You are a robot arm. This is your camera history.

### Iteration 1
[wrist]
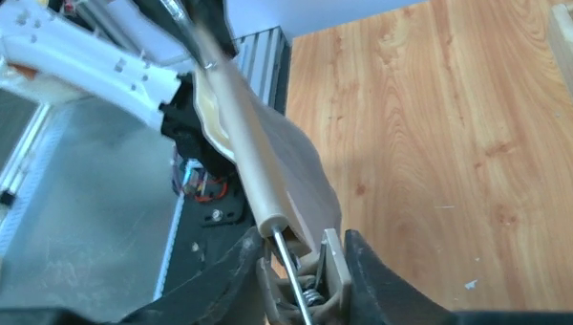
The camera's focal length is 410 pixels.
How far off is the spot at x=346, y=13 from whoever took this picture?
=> approximately 74.4 cm
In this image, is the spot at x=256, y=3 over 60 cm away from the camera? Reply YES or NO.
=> YES

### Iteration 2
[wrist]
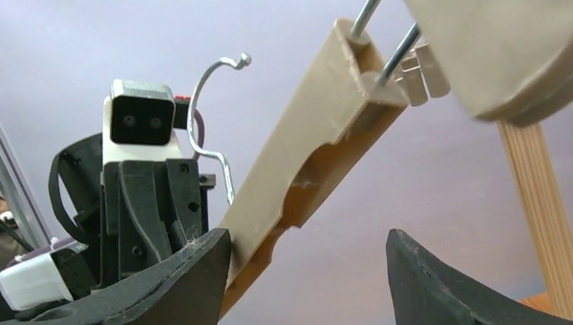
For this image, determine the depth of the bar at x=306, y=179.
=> approximately 11.2 cm
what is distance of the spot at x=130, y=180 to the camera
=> approximately 27.7 cm
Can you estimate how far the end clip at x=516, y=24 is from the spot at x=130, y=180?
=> approximately 26.4 cm
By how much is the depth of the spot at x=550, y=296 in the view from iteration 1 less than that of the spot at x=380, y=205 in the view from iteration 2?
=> 40.0 cm
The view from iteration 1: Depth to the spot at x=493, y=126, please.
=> approximately 48.1 cm
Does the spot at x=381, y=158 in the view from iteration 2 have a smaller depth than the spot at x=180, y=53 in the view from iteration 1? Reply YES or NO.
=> YES
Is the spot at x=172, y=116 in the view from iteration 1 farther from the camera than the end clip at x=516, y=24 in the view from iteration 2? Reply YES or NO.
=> YES
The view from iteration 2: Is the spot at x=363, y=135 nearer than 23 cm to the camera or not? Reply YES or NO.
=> YES
